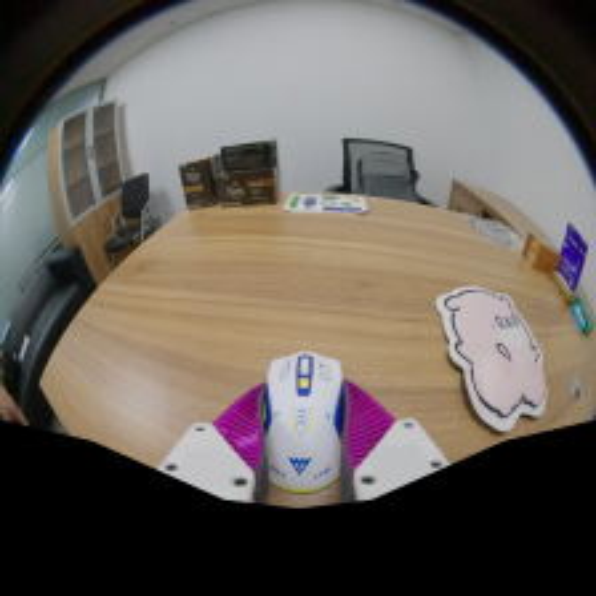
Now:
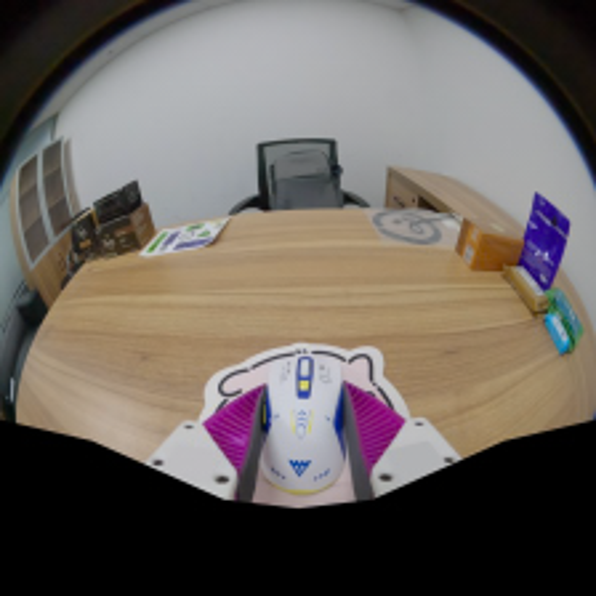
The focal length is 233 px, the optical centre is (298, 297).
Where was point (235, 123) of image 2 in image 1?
[316, 115]
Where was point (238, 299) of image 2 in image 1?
[418, 255]
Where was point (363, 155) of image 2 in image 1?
[429, 165]
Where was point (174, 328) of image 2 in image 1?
[379, 266]
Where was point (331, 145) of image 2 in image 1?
[408, 152]
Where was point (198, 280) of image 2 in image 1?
[373, 237]
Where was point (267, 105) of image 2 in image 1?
[348, 103]
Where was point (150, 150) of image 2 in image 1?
[223, 125]
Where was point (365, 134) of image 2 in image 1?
[433, 146]
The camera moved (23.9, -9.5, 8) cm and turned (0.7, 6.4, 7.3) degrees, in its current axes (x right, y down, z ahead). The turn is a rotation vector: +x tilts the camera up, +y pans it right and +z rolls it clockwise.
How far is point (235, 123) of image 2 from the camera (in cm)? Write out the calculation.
In image 1: (316, 115)
Lens distortion: too large to triangulate
Estimated depth ≈ 117.3 cm
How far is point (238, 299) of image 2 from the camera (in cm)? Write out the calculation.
In image 1: (418, 255)
Lens distortion: too large to triangulate
Estimated depth ≈ 30.8 cm
